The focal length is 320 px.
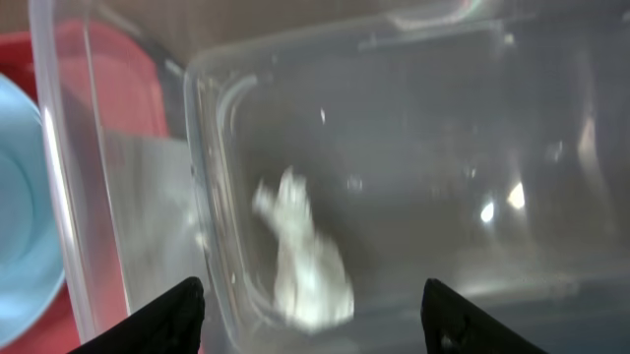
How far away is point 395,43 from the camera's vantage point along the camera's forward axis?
0.189 meters

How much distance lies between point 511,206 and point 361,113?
104 millimetres

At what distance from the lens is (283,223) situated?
194 millimetres

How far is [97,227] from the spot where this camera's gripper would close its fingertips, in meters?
0.075

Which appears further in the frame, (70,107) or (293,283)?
(293,283)

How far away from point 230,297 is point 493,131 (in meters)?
0.185

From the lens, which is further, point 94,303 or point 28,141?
point 28,141

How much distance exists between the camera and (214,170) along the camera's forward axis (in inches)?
7.57

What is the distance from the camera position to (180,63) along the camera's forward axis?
191mm

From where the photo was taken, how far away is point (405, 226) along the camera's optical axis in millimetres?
191

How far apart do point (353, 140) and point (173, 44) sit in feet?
0.406

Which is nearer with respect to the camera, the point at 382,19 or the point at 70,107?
the point at 70,107

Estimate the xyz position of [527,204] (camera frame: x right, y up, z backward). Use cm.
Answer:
(12.6, -1.6, -18.6)

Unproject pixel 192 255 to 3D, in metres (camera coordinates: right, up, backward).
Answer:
(-0.069, -0.046, -0.185)

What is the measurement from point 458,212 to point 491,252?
3.1 cm

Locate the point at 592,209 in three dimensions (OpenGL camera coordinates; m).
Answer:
(0.163, -0.020, -0.184)

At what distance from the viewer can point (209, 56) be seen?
0.625 ft

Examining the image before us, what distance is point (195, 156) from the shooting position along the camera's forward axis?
18.7 cm

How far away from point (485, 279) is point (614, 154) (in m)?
0.103

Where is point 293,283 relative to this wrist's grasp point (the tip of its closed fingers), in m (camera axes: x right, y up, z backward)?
(-0.011, -0.029, -0.095)

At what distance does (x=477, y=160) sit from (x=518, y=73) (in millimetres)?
56

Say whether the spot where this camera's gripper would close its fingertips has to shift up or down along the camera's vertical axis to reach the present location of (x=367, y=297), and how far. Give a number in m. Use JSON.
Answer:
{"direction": "down", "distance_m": 0.039}

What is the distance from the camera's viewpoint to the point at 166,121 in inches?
7.32

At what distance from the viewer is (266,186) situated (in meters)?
0.195

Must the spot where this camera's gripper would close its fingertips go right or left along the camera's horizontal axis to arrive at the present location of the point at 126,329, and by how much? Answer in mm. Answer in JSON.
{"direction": "left", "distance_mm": 36}
